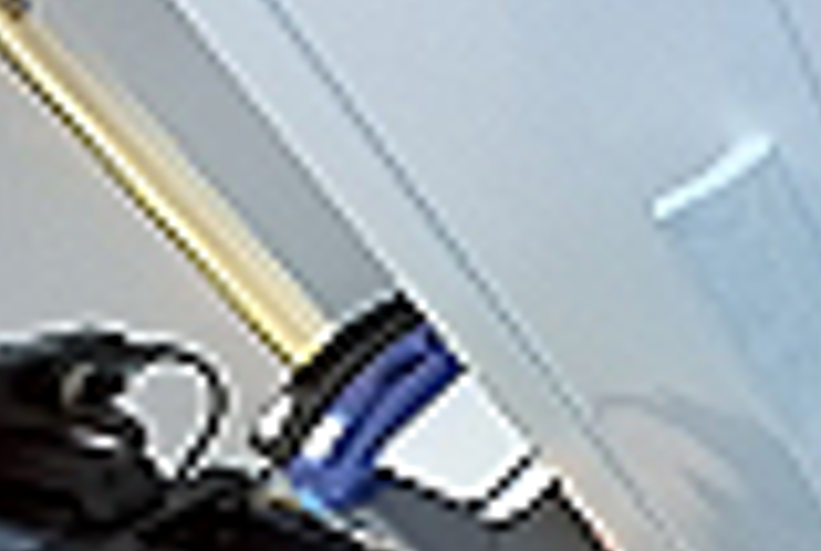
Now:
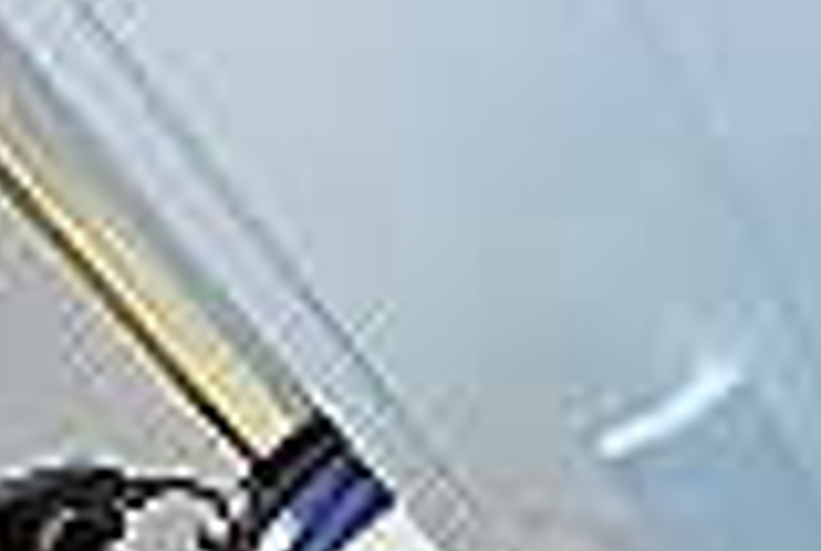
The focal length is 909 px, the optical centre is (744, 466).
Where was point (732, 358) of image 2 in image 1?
[763, 129]
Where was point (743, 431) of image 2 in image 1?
[771, 192]
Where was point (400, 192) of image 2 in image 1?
[471, 15]
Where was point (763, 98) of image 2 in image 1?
out of view
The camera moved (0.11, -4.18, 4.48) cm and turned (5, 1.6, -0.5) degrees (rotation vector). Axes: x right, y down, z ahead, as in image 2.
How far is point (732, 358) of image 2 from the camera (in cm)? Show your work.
In image 1: (763, 129)
Lens distortion: small
Without the rotation = (763, 129) rotated by (-5, -1.6, 0.5) degrees = (740, 217)
Shift in y = 217 - 358 = -141 px
Pixels from centre = 217 - 466 = -249 px
Depth = (focal length · move down - pixels from centre · move ahead) / shift = (909 · (-4.18) - (-249) · 4.48) / (-141) = (-3799.62 - (-1115.52)) / (-141) = -2684.1 / (-141) = 19.0 cm
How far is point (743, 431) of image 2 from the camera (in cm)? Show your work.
In image 1: (771, 192)
Lens distortion: small
Without the rotation = (771, 192) rotated by (-5, -1.6, 0.5) degrees = (747, 277)
Shift in y = 277 - 431 = -154 px
Pixels from centre = 277 - 466 = -189 px
Depth = (focal length · move down - pixels from centre · move ahead) / shift = (909 · (-4.18) - (-189) · 4.48) / (-154) = (-3799.62 - (-846.72)) / (-154) = -2952.9 / (-154) = 19.2 cm
